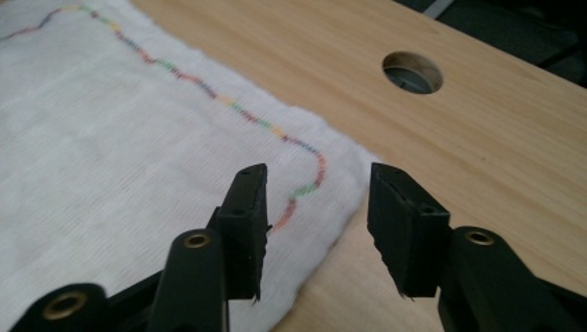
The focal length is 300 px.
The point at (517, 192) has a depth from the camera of 18.9 centimeters.
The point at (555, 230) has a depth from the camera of 17.8 centimeters.
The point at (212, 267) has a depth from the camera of 5.8 centimeters.
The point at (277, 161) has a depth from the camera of 18.2 centimeters.
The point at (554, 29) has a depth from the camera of 157.9 centimeters.
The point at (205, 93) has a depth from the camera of 20.5 centimeters.
